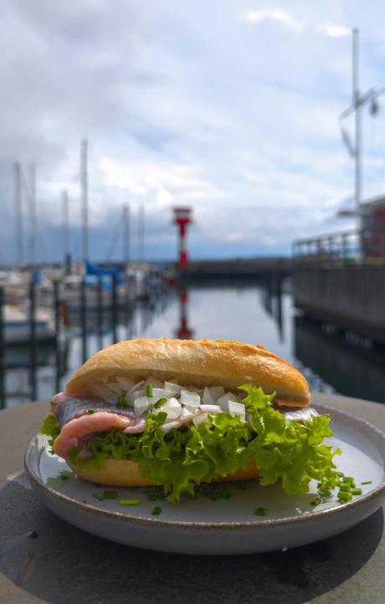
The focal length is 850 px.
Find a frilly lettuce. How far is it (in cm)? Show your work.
Position in the image: (224, 450)
Endpoints: (43, 432), (337, 450)
Apparent size = sqrt((337 - 43)^2 + (450 - 432)^2) = 295 px
Physical size: about 16.9 cm
Depth = focal length * physical size / apparent size = 850 * 16.9 / 295 = 48.7 cm
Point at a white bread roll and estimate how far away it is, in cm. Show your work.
Position in the image: (186, 373)
Endpoints: (67, 391), (291, 365)
Apparent size = sqrt((291 - 67)^2 + (391 - 365)^2) = 226 px
Physical size: about 14.5 cm
Depth = focal length * physical size / apparent size = 850 * 14.5 / 226 = 54.5 cm
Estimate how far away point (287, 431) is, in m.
0.493
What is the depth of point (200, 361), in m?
0.537
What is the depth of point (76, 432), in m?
0.509
